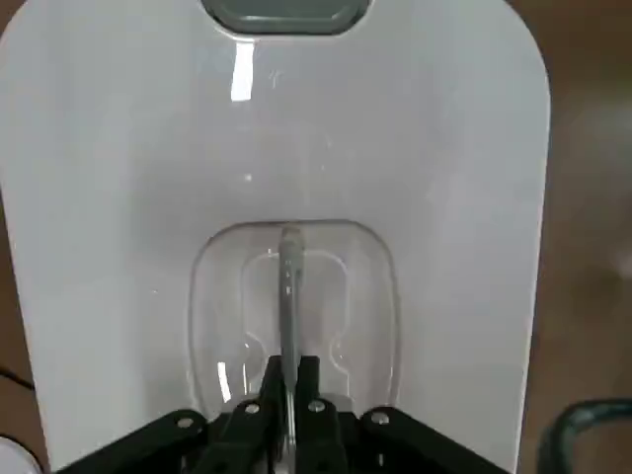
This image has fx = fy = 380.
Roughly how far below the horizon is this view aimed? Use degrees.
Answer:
75
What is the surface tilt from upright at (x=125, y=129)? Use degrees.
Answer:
87
